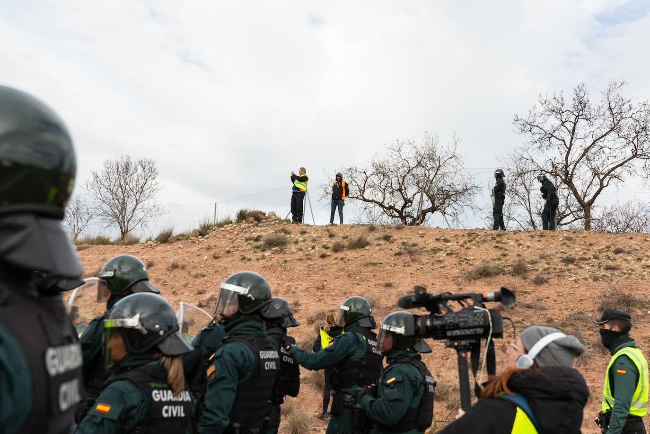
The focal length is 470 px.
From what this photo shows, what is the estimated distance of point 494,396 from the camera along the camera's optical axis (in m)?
2.22

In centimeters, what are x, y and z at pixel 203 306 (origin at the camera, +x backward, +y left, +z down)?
(-1590, 408, 301)

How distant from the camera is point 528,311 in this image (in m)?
13.2

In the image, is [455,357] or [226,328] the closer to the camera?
[226,328]

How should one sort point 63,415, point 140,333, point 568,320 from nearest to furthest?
point 63,415, point 140,333, point 568,320

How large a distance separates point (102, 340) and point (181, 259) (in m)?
17.5

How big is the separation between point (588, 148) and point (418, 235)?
1062 centimetres

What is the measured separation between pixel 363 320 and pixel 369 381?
74 centimetres

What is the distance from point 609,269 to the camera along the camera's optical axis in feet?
49.1

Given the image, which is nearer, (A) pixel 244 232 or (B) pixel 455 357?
(B) pixel 455 357

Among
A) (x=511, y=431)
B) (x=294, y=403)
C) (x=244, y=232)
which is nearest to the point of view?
(x=511, y=431)

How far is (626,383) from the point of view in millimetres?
5102

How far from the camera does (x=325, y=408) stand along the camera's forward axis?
23.9 ft

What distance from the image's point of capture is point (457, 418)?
2250mm

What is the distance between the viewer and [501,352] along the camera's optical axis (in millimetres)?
11477

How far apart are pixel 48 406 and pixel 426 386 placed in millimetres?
3755

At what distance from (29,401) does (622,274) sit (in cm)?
1663

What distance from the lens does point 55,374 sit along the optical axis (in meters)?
1.31

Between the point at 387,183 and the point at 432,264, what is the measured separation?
978cm

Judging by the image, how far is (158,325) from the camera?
291 centimetres

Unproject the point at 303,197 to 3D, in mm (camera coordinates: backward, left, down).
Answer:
(-22375, 1018, -929)

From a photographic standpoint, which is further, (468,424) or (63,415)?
(468,424)

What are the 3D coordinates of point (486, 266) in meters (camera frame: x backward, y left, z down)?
(-15.70, -5.36, 1.64)
